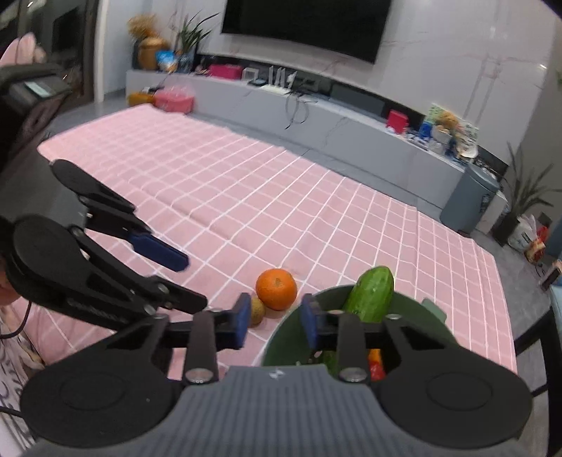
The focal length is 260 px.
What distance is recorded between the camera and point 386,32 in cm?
122.2

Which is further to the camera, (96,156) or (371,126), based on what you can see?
(371,126)

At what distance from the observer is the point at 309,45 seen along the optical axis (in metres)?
1.442

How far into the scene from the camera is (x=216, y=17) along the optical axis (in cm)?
156.1

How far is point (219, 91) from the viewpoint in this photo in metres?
1.715

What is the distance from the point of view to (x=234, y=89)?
1.659 metres

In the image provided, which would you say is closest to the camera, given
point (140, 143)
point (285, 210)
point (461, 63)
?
point (285, 210)

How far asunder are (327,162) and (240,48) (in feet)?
3.969

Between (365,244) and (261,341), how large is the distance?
0.769ft

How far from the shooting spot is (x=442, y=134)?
4.428 feet

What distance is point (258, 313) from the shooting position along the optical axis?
0.253m

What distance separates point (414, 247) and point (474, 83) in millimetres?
1624

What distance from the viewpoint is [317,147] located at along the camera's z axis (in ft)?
5.451

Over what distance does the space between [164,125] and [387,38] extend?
156.1 cm

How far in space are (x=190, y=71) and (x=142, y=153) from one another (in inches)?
75.52

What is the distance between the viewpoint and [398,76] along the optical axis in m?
1.375

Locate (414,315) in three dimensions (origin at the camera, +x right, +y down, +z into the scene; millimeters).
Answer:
(132, 76, 220)

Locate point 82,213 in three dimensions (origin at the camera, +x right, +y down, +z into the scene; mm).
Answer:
(-116, -14, 127)

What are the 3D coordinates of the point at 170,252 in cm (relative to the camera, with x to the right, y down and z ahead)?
(-8.2, 1.2, 19.3)

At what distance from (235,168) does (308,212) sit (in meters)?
0.173

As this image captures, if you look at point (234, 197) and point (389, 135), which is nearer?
point (234, 197)

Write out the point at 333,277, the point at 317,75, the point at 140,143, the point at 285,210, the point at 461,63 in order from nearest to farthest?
the point at 333,277 < the point at 285,210 < the point at 140,143 < the point at 461,63 < the point at 317,75

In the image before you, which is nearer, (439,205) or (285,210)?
(285,210)
